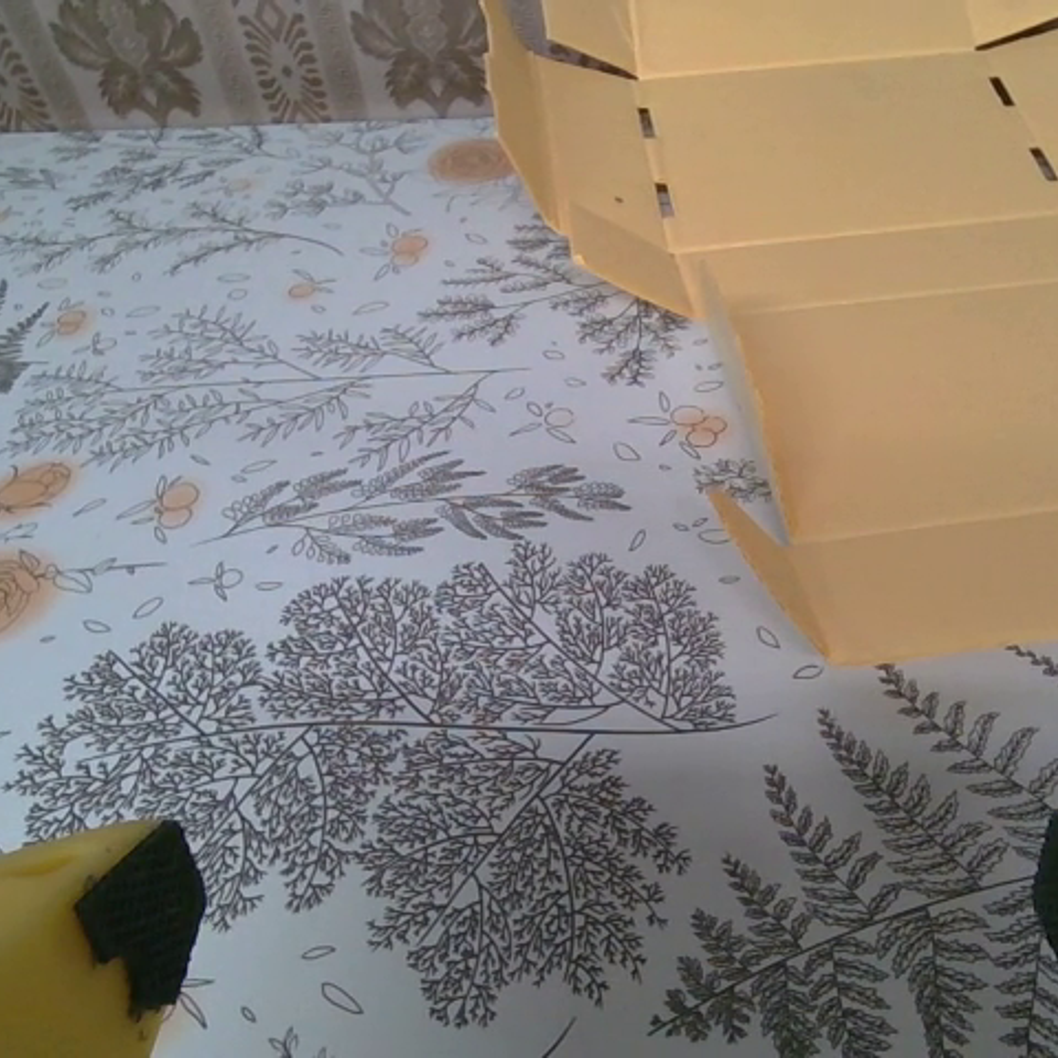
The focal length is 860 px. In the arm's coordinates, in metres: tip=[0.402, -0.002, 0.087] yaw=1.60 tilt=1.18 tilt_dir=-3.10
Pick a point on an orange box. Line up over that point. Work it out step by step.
Orange box: pixel (957, 331)
Where the gripper would land: (637, 1024)
Gap right in the image ≈ 0.105 m
Gap up in the image ≈ 0.184 m
Image right, in the arm's axes = (cos(yaw), sin(yaw)) = (cos(1.60), sin(1.60)) = (-0.029, 1.000)
Image up, in the arm's axes = (-sin(yaw), cos(yaw)) = (-1.000, -0.029)
Move = gap right * image right + gap up * image up = 0.105 * (-0.029, 1.000) + 0.184 * (-1.000, -0.029) = (-0.187, 0.100) m
Target = tip + move = (0.402, -0.002) + (-0.187, 0.100) = (0.215, 0.098) m
Distance to move = sqrt((-0.187)^2 + 0.100^2) = 0.212 m
Lined up already (within 0.02 m)? 0.212 >= 0.02, so no
